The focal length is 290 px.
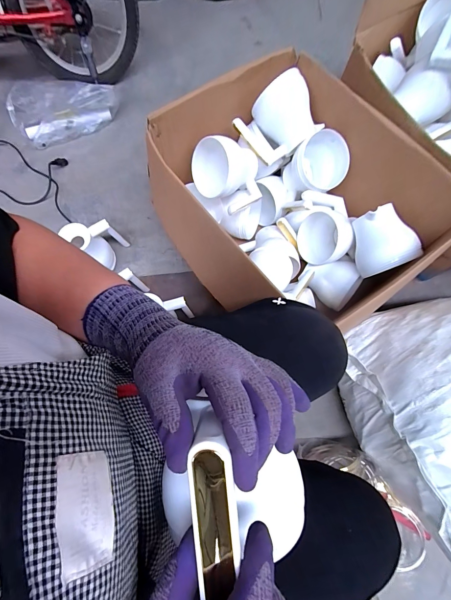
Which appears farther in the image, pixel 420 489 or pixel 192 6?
pixel 192 6

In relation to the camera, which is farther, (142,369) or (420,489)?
(420,489)

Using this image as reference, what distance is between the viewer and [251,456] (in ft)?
0.539

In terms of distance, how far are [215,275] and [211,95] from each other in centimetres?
42.2

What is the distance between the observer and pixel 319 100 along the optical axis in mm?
854

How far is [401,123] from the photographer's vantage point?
756 millimetres

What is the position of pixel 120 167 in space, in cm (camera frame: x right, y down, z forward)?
(-39.0, -45.8, 111.4)

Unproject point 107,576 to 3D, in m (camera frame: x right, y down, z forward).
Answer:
(-0.085, 0.199, 0.173)

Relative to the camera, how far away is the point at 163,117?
0.712 m

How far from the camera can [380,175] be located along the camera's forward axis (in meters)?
0.849

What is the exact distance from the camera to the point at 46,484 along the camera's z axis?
0.457 ft

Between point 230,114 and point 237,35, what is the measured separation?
30.70 inches

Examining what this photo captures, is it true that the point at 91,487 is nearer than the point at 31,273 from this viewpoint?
Yes

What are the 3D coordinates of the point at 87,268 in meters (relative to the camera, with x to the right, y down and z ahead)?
(-0.135, -0.026, 0.280)

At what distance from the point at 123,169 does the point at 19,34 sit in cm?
47.8

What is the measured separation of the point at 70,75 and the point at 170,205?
77.7 cm

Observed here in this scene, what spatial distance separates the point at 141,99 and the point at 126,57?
13.0cm

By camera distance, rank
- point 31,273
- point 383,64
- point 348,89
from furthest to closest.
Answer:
point 383,64
point 348,89
point 31,273

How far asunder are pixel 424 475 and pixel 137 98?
157.9 cm

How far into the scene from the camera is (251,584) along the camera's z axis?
0.464 ft

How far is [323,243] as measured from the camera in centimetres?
89.5

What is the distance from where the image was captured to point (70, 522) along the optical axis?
0.138 m

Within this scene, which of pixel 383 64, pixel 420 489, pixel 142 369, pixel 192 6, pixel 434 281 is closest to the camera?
pixel 142 369
